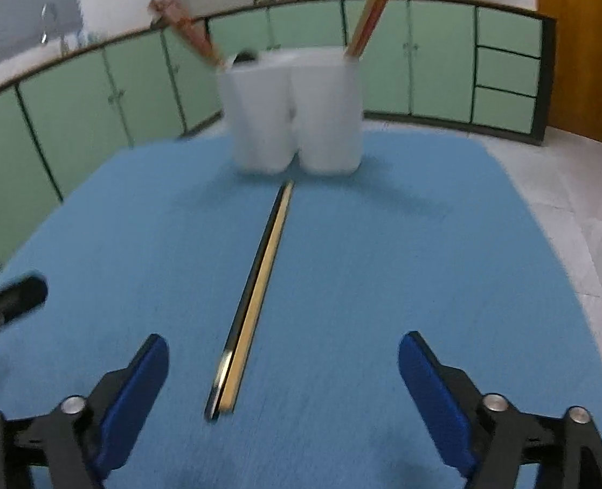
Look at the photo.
Compute the depth of pixel (268, 116) in camera coordinates. I need it in millimetres.
313 mm
How far back from pixel (336, 461) is pixel (281, 372) along the optical axis? I need it in millimetres.
44 mm
Say whether pixel (209, 448) is located less than 200 mm from the camera that shot this.
yes
